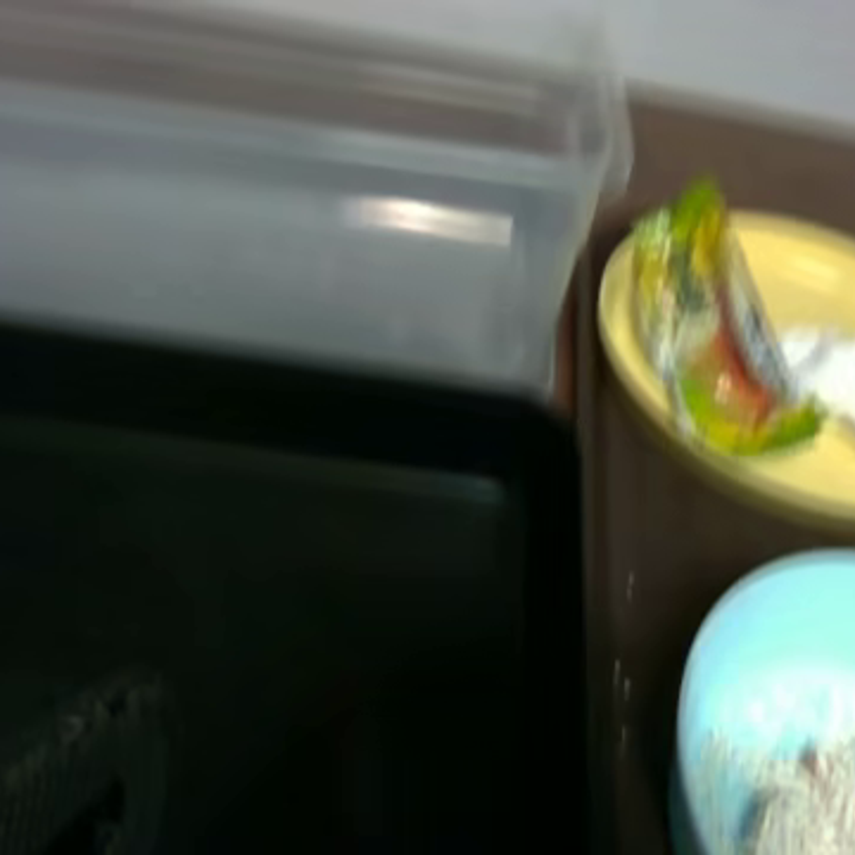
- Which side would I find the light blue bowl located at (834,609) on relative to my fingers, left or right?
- right
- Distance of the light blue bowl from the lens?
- 22.3 cm
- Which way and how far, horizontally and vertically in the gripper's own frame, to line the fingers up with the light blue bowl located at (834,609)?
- right by 9.3 cm, down by 7.3 cm
